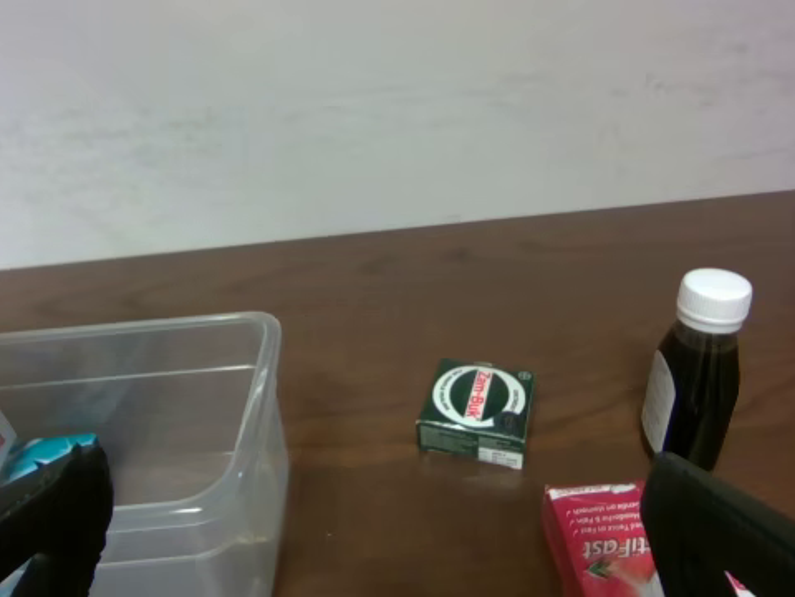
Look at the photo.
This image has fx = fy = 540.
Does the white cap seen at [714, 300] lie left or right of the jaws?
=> right
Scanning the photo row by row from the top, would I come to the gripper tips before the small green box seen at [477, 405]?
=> no
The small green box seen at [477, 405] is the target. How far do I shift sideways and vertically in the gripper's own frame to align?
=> 59 mm right / 121 mm down
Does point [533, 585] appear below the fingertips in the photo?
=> yes
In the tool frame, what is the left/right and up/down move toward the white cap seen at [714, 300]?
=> 156 mm right / 33 mm down
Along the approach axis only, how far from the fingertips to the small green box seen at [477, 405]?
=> 194 mm
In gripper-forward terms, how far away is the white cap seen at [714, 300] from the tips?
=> 153 mm
